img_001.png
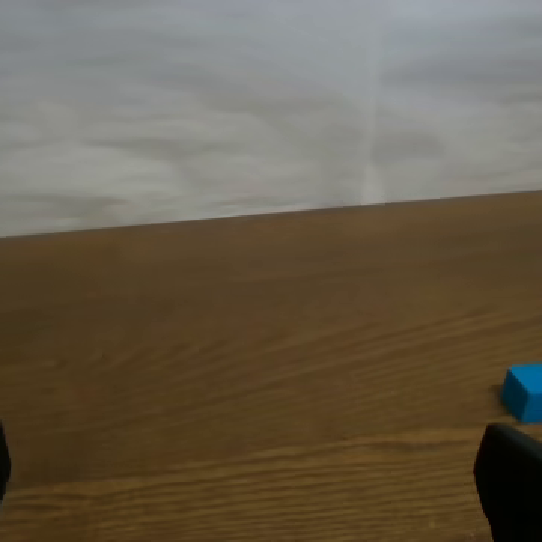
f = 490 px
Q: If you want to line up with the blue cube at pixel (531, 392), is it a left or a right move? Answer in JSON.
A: {"answer": "right"}
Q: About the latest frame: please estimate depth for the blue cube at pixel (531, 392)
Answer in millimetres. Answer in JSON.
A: {"answer_mm": 315}
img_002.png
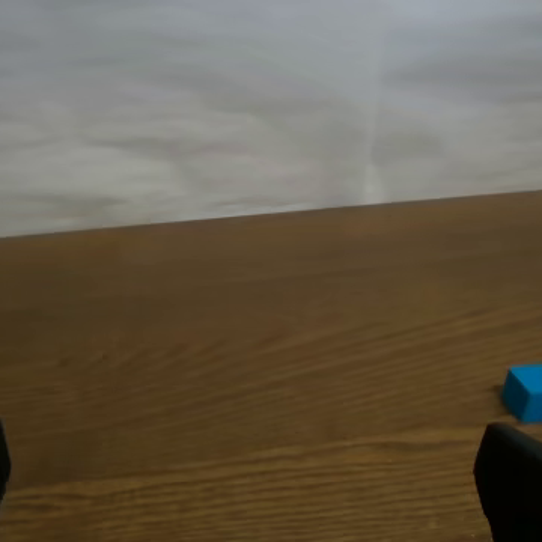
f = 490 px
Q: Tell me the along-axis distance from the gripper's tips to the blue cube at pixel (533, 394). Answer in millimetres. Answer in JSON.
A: {"answer_mm": 187}
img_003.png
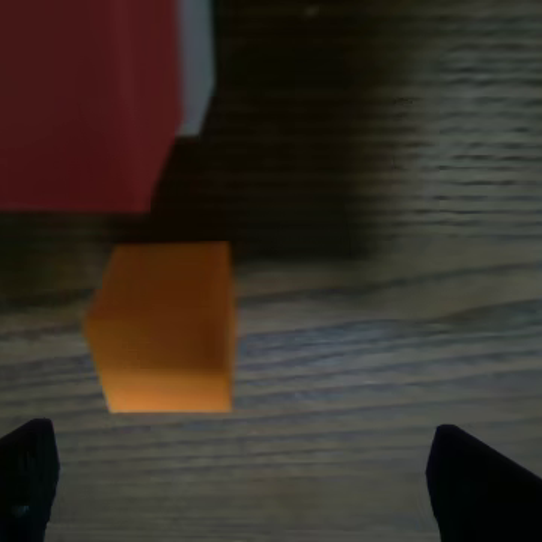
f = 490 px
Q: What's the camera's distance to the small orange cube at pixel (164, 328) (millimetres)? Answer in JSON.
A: {"answer_mm": 89}
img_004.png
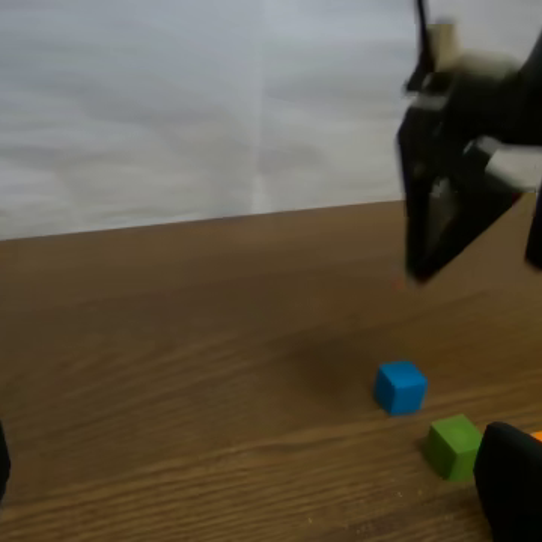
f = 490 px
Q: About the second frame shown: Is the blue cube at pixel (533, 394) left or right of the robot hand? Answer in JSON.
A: {"answer": "right"}
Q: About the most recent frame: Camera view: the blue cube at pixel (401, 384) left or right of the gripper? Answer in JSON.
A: {"answer": "right"}
